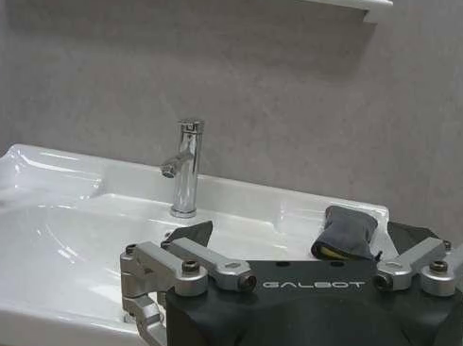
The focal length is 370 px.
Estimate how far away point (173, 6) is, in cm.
74.7
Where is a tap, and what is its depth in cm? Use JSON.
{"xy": [180, 167], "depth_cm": 62.8}
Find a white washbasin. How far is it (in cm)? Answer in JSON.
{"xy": [63, 211], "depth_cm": 66.5}
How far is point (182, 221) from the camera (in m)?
0.70
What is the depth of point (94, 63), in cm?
76.9
